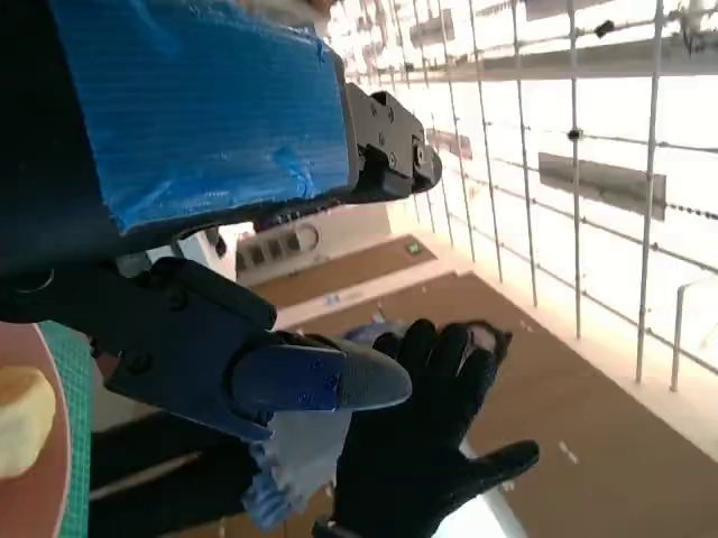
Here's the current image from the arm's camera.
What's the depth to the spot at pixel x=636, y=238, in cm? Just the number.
280.3
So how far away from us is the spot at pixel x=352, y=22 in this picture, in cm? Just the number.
479.9
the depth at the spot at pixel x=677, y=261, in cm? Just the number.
257.9
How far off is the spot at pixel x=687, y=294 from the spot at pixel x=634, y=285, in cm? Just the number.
37.7
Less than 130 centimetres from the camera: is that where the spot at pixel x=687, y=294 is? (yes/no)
No
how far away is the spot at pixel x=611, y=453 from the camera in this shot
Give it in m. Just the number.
2.221
